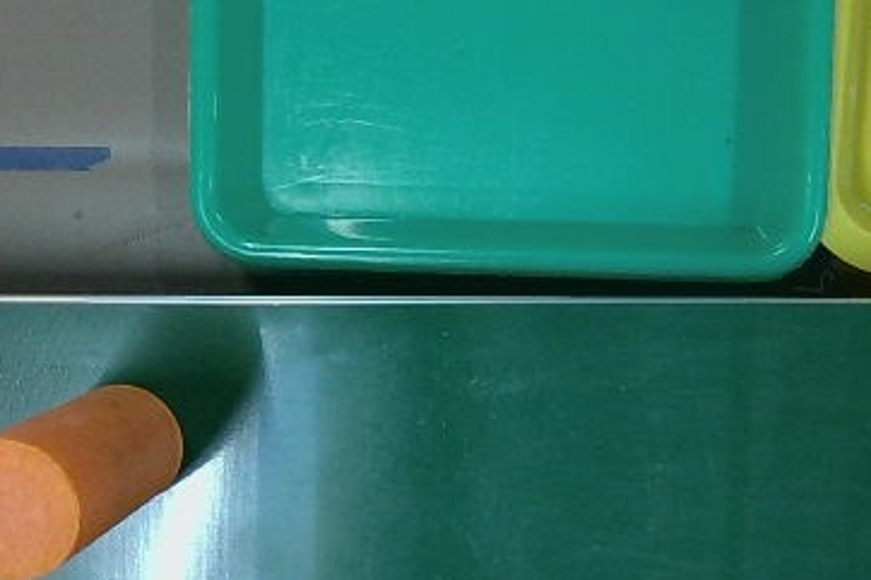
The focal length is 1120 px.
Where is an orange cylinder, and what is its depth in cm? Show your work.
Position in the image: (37, 492)
Endpoints: (28, 419), (90, 542)
Apparent span = √((90 - 28)² + (542 - 419)²) = 138 px
Real span ≈ 4.2 cm
Distance = focal length · real span / apparent span = 1120 · 4.2 / 138 = 34.1 cm
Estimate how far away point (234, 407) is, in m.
0.407
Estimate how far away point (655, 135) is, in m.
0.457
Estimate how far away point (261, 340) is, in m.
0.405
